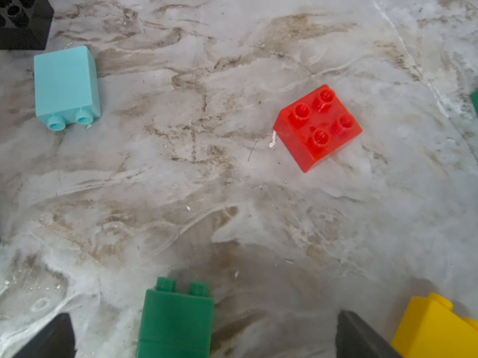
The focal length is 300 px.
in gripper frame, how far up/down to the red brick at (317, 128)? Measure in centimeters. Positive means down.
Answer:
-3.2
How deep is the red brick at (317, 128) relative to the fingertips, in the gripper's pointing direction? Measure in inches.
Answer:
3.3
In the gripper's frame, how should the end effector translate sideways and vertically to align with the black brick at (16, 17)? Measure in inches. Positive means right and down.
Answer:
[-4.5, -3.1]
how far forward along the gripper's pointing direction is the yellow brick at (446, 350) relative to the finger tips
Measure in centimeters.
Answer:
1.8
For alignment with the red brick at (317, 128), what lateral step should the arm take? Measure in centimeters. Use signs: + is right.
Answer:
+5.7
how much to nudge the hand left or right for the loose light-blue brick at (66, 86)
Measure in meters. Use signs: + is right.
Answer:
-0.081
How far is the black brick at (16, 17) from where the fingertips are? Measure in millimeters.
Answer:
190
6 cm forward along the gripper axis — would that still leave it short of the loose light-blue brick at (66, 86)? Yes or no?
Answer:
yes
